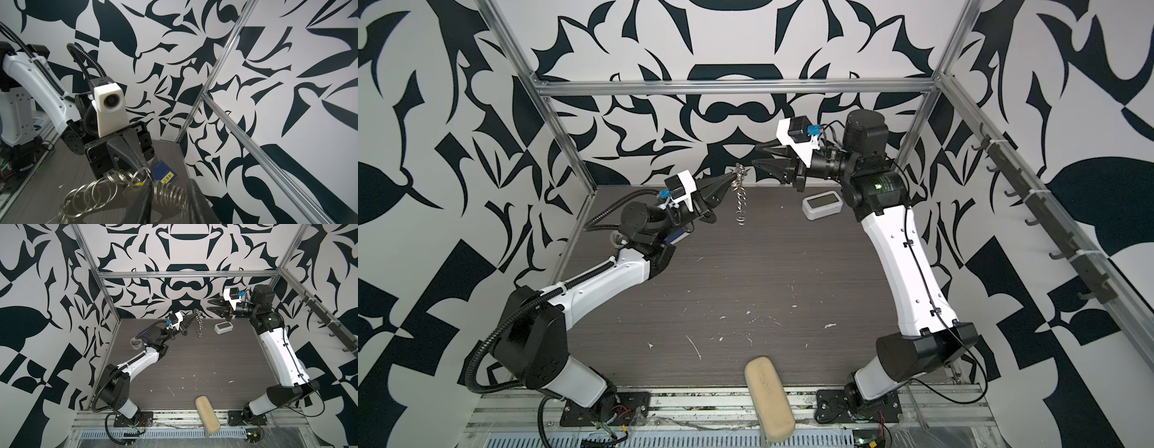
lateral/vertical alignment correction for the yellow key at (135, 187)
Answer in centimeters. Use signs: + is right and down.

-3.6, +3.9

What's the remaining forward stroke to the yellow key at (135, 187)? Answer in centimeters.

2.6

